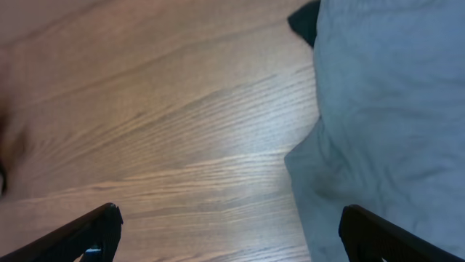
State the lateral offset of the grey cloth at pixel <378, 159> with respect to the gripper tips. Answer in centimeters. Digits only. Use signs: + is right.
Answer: 20.4
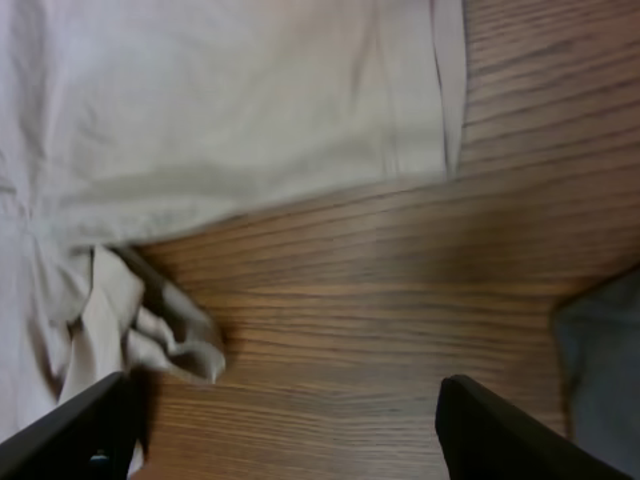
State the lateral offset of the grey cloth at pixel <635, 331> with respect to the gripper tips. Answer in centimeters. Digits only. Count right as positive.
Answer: 16.7
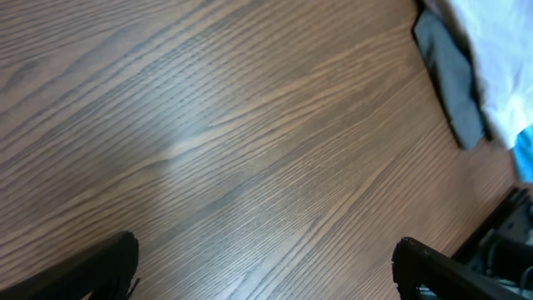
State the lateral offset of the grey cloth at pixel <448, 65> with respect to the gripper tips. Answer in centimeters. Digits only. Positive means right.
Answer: 26.7
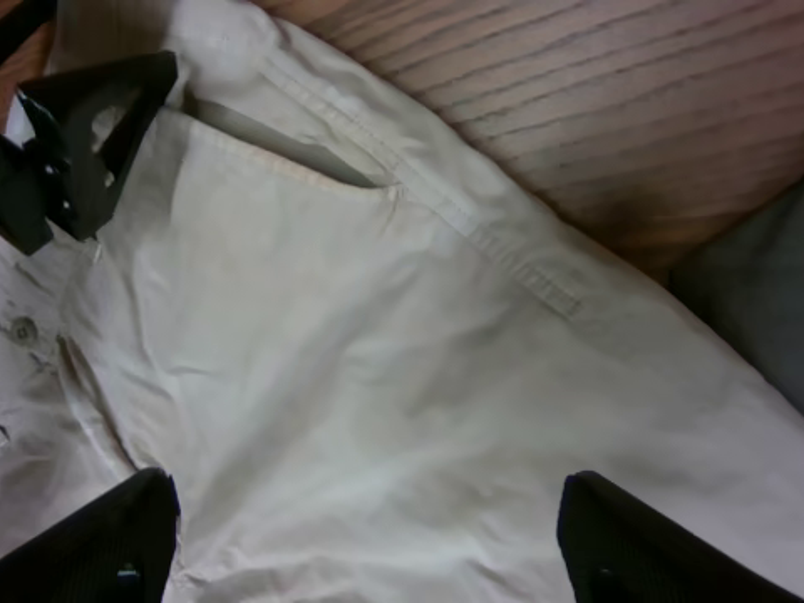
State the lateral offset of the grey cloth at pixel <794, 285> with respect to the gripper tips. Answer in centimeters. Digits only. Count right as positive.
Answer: 15.3
